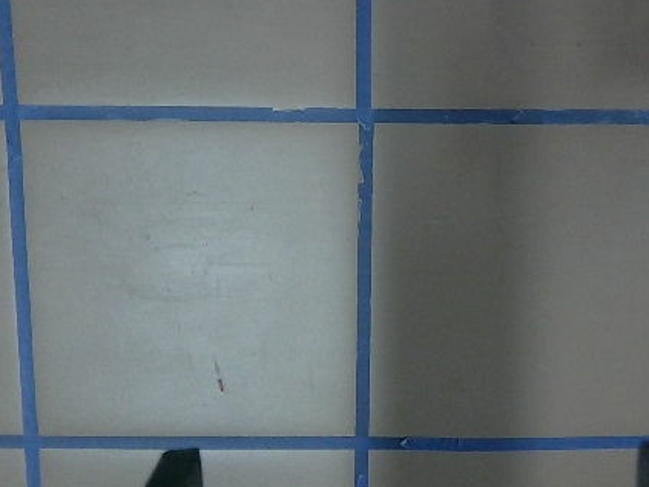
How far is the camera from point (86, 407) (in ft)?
1.697

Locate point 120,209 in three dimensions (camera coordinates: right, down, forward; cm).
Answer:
(-13.5, -2.3, 47.9)

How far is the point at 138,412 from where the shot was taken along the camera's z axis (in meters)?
0.517

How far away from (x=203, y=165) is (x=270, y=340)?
12.9 cm

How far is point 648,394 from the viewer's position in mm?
500

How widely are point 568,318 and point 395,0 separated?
244 mm

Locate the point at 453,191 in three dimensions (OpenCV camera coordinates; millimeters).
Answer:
(85, -35, 467)

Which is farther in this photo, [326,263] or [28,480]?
[28,480]

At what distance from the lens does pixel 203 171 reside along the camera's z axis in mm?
470

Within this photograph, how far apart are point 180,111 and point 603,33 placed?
275 mm

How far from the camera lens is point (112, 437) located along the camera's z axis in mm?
523

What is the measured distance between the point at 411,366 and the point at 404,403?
0.093 ft

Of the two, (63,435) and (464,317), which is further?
(63,435)

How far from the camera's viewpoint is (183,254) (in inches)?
19.10

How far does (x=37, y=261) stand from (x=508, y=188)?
0.319m

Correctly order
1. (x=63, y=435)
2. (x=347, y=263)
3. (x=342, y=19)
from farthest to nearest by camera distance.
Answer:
1. (x=63, y=435)
2. (x=347, y=263)
3. (x=342, y=19)

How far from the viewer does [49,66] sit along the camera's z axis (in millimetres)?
456

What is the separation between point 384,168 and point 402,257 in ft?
0.204

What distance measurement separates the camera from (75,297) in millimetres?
496

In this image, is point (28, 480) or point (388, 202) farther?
point (28, 480)

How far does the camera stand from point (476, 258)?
18.82 inches

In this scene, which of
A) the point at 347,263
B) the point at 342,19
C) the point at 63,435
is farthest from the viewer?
the point at 63,435

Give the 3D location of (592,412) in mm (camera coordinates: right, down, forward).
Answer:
(191, 120, 505)
